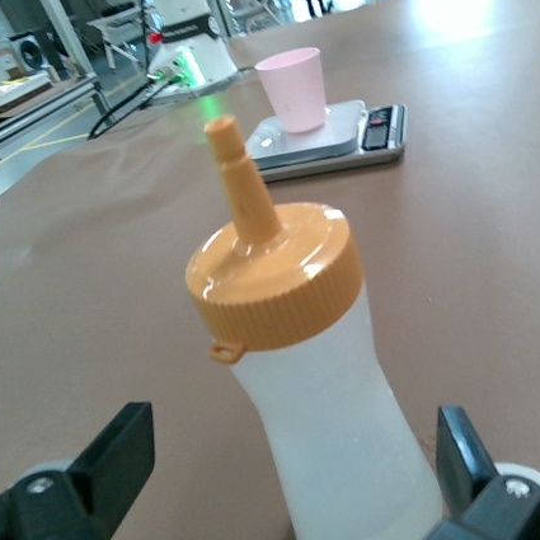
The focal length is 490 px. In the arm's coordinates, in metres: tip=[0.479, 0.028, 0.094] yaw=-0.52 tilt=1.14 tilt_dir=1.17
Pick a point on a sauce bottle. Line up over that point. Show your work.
Sauce bottle: pixel (323, 419)
Going straight down, the gripper lands at: (299, 416)
Gap right in the picture: about 0.010 m
Gap up in the picture: about -0.007 m
Picture right, in the arm's axes = (cos(yaw), sin(yaw)) = (cos(-0.52), sin(-0.52)) = (0.868, -0.497)
Picture up, in the arm's axes = (-sin(yaw), cos(yaw)) = (0.497, 0.868)
Move = gap right * picture right + gap up * picture up = 0.010 * (0.868, -0.497) + (-0.007) * (0.497, 0.868) = (0.005, -0.011) m
Target = tip + move = (0.479, 0.028) + (0.005, -0.011) = (0.484, 0.017) m
Distance to move = sqrt(0.005^2 + (-0.011)^2) = 0.012 m
Lined up before the move (within 0.02 m)? 0.012 < 0.02, so yes
